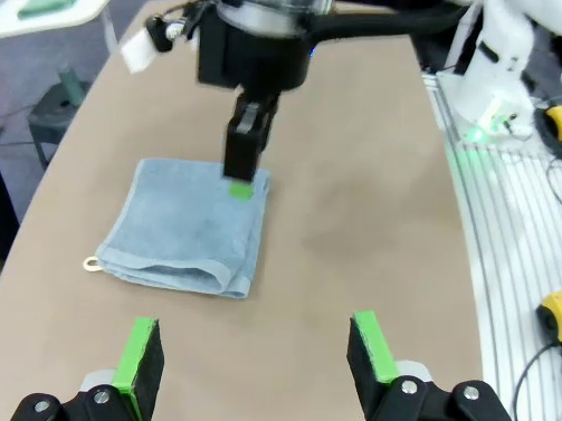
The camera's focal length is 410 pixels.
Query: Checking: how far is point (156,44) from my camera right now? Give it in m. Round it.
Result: ~0.31 m
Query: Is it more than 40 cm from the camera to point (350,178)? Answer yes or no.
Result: Yes
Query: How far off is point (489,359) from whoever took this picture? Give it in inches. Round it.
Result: ~21 in
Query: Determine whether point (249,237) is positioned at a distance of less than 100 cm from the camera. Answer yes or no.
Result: Yes
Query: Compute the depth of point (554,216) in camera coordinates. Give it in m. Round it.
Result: ~0.71 m
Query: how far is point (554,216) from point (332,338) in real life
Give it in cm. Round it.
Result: ~61 cm
